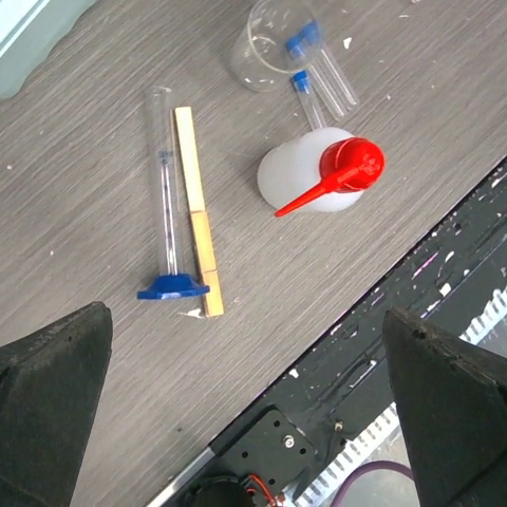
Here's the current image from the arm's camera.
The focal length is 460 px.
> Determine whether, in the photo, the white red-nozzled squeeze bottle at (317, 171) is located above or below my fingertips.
Above
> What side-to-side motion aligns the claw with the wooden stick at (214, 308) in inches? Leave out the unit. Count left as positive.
1.2
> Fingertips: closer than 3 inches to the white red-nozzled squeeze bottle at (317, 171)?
No
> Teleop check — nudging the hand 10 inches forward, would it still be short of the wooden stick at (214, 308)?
No
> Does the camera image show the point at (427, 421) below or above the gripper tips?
Below
